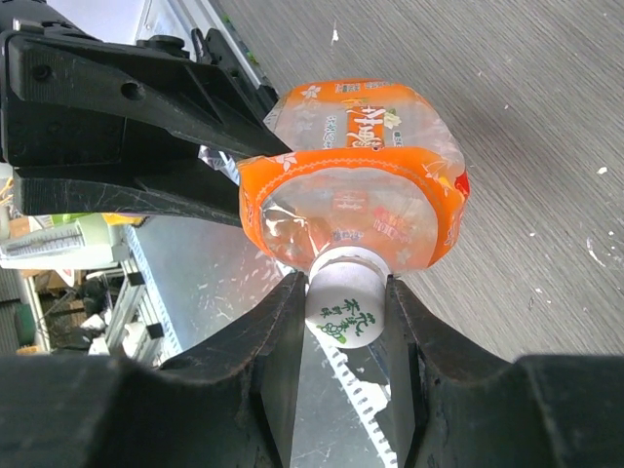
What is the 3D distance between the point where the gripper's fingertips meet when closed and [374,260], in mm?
14

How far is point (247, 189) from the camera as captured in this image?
189mm

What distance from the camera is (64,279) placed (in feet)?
9.542

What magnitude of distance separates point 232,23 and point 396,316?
540 mm

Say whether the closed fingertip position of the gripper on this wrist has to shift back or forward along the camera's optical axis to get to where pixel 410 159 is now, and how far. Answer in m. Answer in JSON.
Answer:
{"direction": "forward", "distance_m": 0.028}

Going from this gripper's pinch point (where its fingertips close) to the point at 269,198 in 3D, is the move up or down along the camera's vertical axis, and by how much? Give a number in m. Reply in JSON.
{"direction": "up", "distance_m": 0.032}

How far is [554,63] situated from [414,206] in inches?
7.19

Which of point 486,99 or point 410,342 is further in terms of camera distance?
point 486,99

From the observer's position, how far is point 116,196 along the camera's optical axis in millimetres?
221

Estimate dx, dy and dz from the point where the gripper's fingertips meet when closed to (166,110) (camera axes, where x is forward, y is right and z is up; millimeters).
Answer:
(52, -78, 74)

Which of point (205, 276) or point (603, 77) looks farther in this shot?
point (205, 276)

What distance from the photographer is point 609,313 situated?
25.8cm

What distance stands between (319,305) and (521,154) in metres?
0.226

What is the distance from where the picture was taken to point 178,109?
0.201 m

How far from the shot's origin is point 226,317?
0.625 meters

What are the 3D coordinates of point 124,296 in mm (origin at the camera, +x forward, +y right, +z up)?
(869, -368, -125)

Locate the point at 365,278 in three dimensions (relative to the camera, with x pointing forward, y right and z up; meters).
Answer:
(0.140, 0.018, -0.015)

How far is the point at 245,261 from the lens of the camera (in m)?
0.575

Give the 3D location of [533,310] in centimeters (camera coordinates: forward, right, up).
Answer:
(29.6, 16.4, -5.7)

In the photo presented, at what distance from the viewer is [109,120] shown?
22.3cm

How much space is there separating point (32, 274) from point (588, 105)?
387.4cm

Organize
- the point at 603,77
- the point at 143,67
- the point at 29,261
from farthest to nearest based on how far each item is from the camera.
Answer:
the point at 29,261
the point at 603,77
the point at 143,67

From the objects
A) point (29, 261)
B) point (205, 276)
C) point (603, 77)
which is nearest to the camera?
point (603, 77)

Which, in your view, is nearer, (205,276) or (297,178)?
(297,178)

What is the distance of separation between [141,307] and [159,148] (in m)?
0.707

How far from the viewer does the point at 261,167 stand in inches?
7.36

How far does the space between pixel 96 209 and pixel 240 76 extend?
13.65 inches
